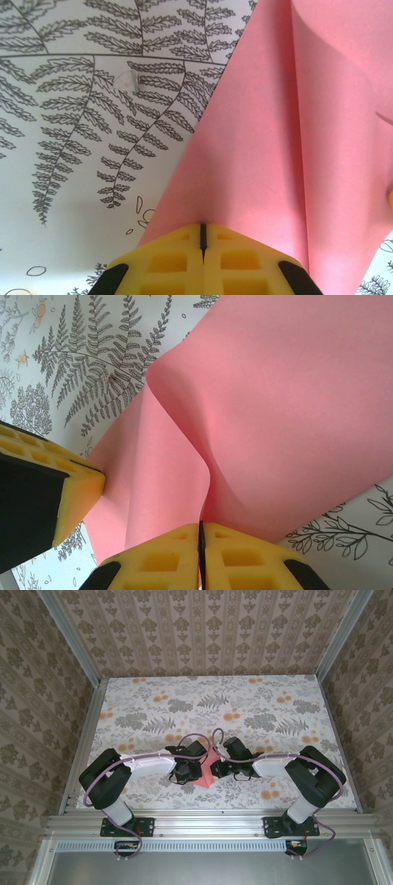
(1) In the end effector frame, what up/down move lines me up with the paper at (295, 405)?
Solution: 0.047 m up.
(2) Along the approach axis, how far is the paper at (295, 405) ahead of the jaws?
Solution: About 0.014 m.
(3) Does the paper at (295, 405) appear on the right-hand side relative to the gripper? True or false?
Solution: True.
